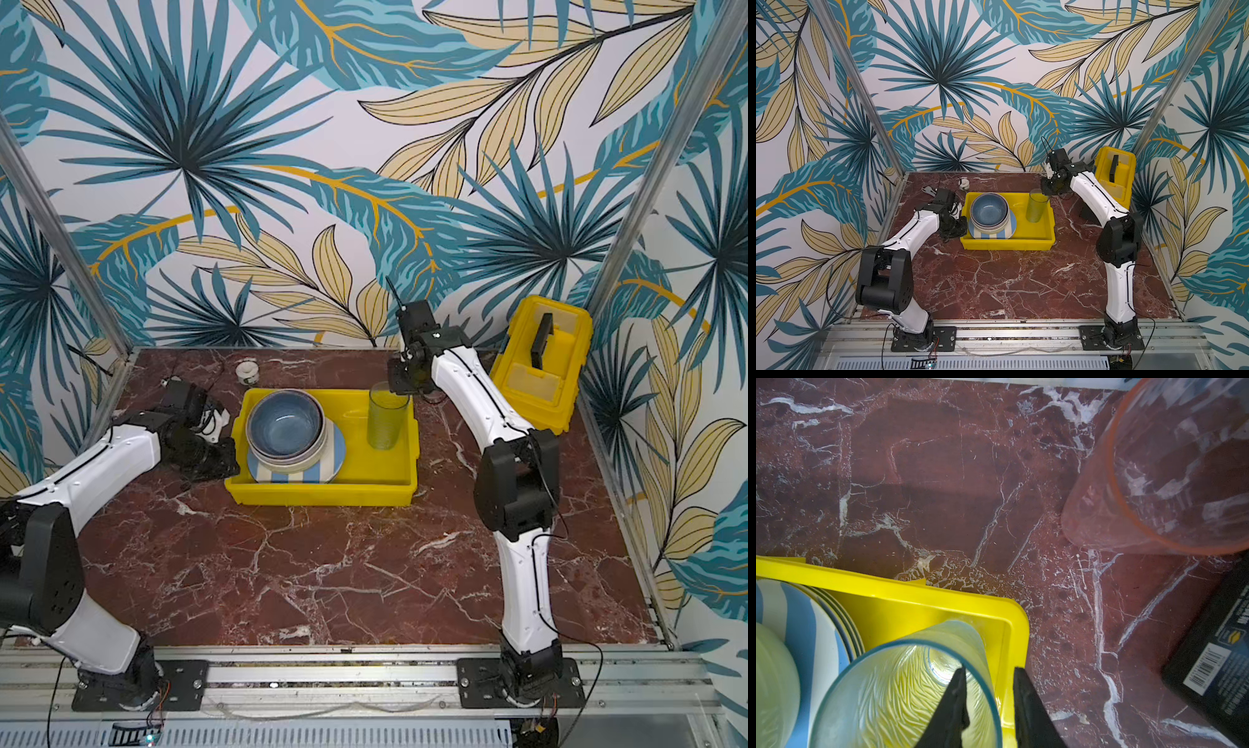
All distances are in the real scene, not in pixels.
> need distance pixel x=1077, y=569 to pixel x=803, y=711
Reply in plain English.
Looks like 0.312 meters.
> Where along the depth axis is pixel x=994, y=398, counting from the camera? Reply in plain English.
It's roughly 0.239 meters from the lens.
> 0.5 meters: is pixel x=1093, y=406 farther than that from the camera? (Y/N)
N
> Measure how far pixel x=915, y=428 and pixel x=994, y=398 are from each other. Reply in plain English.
approx 0.099 meters
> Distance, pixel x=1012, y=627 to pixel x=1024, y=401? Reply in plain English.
0.236 meters or so.
